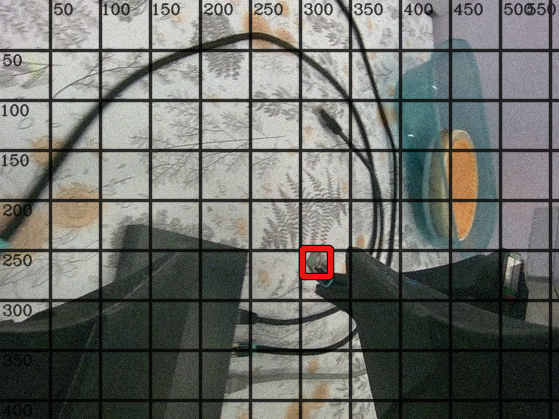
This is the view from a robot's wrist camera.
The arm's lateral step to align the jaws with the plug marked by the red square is 0.031 m right.
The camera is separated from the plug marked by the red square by 0.231 m.
